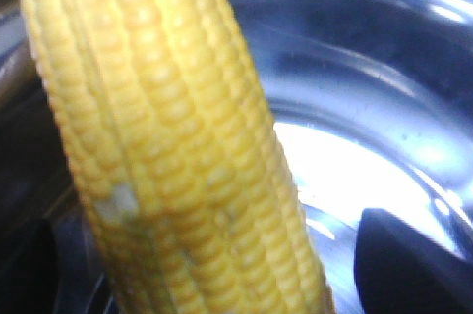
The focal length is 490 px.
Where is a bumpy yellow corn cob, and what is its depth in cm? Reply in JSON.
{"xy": [183, 179], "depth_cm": 9.5}
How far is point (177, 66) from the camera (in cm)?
9.5
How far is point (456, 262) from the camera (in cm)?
9.1
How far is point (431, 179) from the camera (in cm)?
18.0
